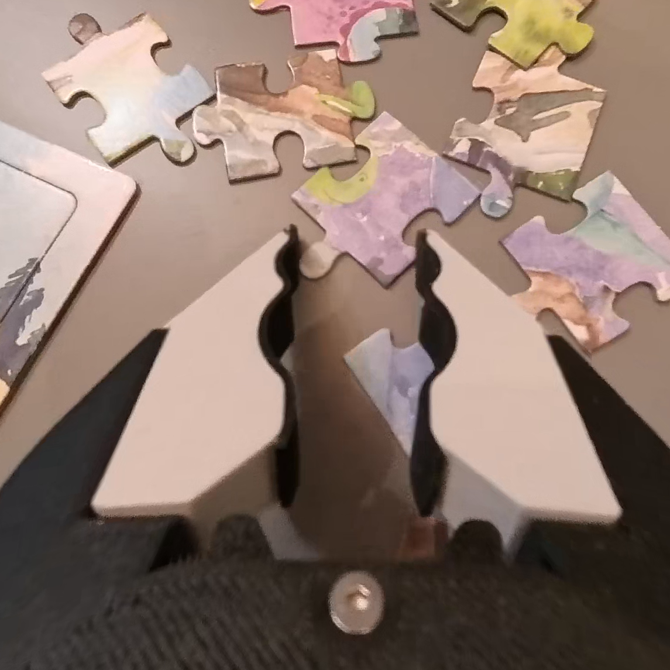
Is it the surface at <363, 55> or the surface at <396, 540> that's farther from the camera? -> The surface at <363, 55>.
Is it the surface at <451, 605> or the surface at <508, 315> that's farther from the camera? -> The surface at <508, 315>.
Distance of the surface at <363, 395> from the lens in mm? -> Around 146 mm.
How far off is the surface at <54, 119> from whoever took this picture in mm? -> Around 165 mm.
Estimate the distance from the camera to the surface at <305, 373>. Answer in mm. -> Around 148 mm.
